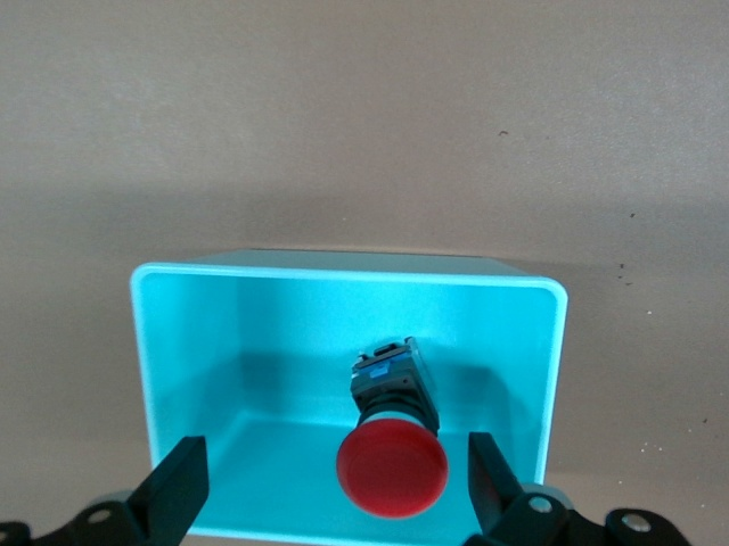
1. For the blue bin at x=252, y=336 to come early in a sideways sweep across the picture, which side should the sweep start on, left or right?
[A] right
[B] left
B
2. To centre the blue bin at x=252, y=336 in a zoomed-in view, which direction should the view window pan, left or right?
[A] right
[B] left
B
